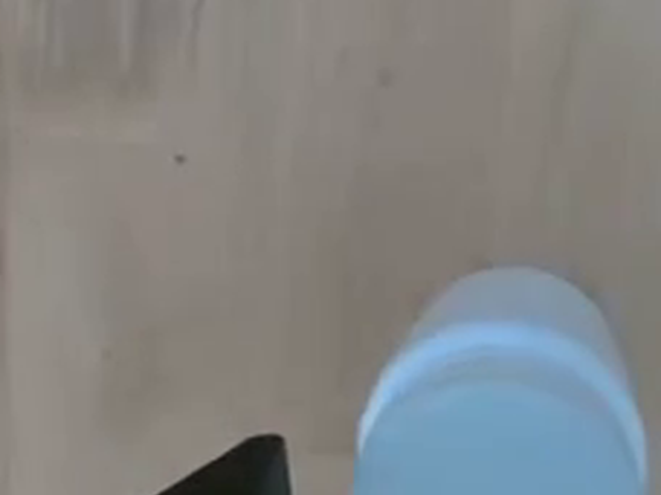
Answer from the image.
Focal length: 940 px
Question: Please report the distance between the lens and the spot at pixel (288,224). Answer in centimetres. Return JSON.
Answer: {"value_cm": 18.0}

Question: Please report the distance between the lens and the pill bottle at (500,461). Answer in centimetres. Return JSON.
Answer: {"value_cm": 10.8}

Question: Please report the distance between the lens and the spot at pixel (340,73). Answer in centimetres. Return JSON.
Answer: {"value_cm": 17.4}

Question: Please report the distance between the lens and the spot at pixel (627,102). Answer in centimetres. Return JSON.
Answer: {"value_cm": 16.3}

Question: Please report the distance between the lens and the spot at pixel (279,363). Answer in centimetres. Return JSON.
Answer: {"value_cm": 18.4}

